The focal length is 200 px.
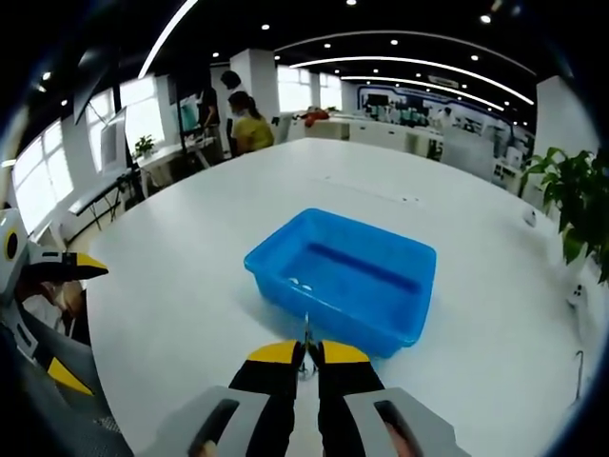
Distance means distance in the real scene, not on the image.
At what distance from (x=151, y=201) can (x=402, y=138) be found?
2.525 meters

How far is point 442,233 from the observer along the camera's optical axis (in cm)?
29.5

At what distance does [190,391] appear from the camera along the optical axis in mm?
122

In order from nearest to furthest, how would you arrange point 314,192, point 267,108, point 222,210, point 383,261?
point 383,261, point 222,210, point 314,192, point 267,108

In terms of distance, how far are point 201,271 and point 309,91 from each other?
6256 mm

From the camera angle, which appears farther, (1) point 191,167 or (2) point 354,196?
(1) point 191,167

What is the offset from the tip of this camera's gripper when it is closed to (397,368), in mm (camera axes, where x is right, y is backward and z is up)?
(76, -16, -51)

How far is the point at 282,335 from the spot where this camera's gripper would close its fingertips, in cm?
6.4

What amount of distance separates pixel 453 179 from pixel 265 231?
65.3cm

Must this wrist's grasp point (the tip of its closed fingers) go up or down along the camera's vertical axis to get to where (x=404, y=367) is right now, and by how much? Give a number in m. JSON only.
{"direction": "down", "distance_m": 0.050}

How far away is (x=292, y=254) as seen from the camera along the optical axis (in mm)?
249

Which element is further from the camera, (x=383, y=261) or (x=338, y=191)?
(x=338, y=191)

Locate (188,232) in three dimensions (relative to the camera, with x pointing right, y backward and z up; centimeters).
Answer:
(-21.6, -32.2, 1.8)

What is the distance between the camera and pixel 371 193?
415 millimetres

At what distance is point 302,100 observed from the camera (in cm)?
465.9

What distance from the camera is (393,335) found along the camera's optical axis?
0.397 ft

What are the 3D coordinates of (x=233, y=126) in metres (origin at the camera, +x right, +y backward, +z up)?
(-0.677, -1.537, 1.073)

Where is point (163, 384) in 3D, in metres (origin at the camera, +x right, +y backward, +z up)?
(-0.140, -0.120, -0.138)

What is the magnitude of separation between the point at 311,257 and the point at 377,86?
660.7cm

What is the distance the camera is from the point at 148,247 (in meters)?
0.293

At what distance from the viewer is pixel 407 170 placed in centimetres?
56.7

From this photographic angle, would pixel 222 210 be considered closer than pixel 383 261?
No

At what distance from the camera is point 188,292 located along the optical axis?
0.707 ft

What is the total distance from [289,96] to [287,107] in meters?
0.330

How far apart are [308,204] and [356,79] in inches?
259.78

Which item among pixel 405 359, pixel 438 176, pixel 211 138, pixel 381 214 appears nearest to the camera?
pixel 405 359

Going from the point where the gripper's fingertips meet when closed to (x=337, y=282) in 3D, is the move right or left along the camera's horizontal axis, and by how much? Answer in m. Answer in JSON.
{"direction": "right", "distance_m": 0.030}
